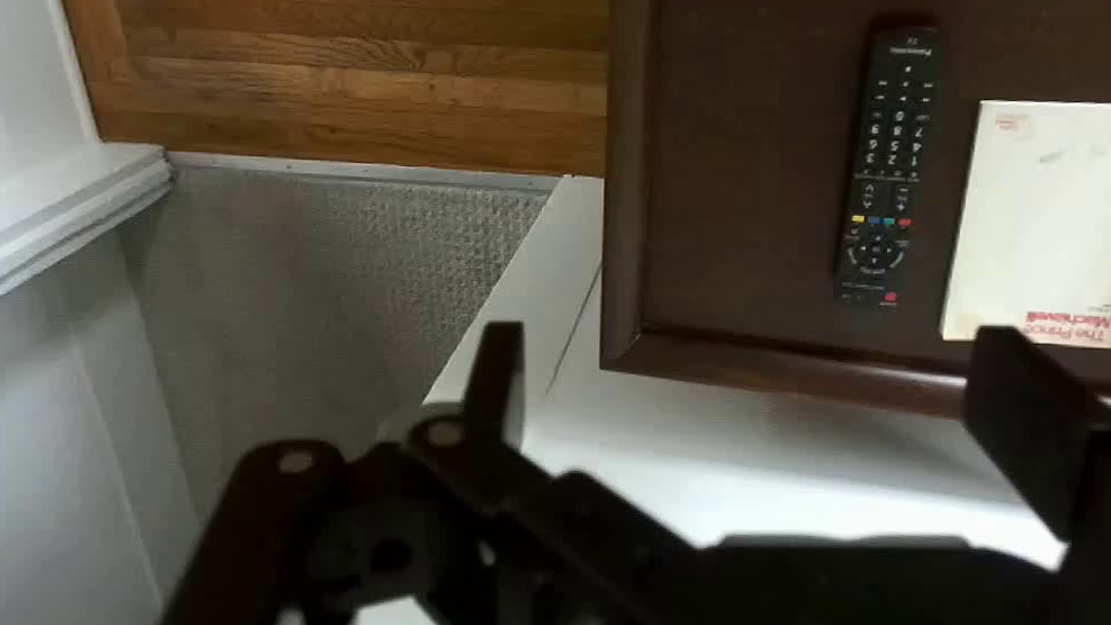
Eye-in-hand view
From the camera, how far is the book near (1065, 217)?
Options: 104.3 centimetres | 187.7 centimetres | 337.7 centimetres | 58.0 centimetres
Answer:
58.0 centimetres
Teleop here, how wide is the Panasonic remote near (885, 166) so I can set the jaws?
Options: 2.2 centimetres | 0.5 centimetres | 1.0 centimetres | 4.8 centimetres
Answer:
4.8 centimetres
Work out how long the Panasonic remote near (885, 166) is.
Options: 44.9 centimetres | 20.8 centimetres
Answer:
20.8 centimetres
